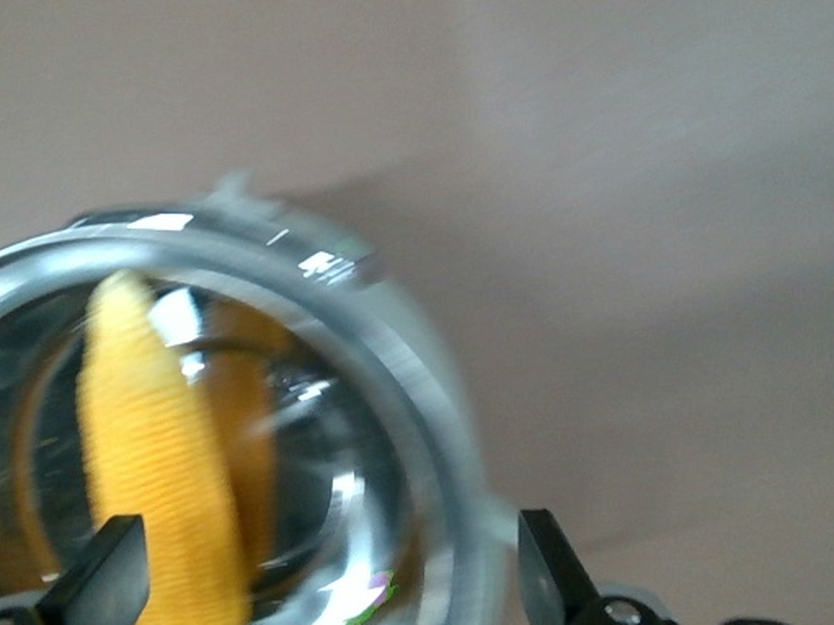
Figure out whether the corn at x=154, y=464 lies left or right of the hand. left
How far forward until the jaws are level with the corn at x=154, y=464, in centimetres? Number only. 4.4
